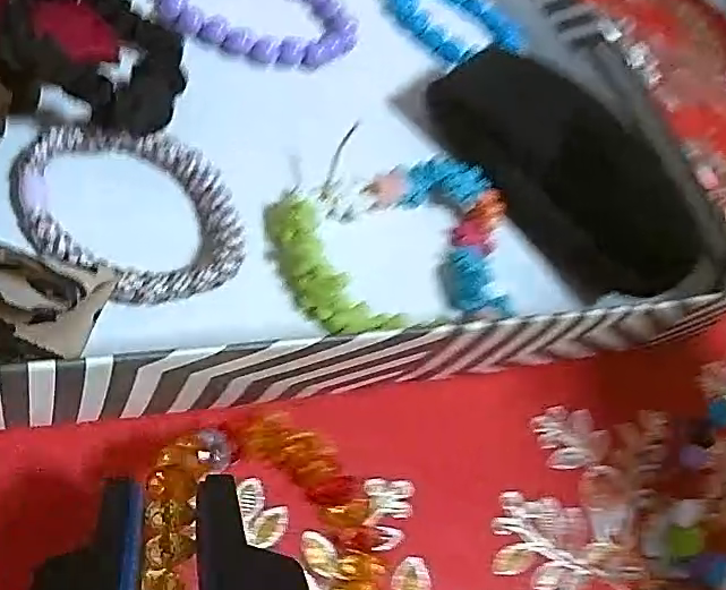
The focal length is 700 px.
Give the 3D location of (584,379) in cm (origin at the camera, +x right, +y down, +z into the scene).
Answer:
(7.3, 2.6, 21.8)

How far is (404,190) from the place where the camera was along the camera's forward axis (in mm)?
218

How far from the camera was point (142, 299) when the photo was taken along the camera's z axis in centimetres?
16.4

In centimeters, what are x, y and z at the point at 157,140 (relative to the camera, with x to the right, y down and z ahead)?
(-5.8, -4.5, 19.1)

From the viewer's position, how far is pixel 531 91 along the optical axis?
23.0cm

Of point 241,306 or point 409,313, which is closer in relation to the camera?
point 241,306

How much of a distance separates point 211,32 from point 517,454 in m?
0.166

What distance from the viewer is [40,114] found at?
0.182 m

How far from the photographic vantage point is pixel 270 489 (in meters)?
0.157

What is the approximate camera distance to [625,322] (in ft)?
0.630

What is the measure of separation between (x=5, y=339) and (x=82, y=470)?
0.036 metres

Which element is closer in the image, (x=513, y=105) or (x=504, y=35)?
(x=513, y=105)

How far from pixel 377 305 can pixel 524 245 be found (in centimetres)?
6.8

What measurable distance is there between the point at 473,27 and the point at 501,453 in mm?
197

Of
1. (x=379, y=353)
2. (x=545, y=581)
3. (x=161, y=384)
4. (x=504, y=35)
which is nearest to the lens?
(x=161, y=384)

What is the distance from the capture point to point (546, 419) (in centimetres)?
20.2

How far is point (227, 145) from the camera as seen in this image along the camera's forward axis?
0.203 m
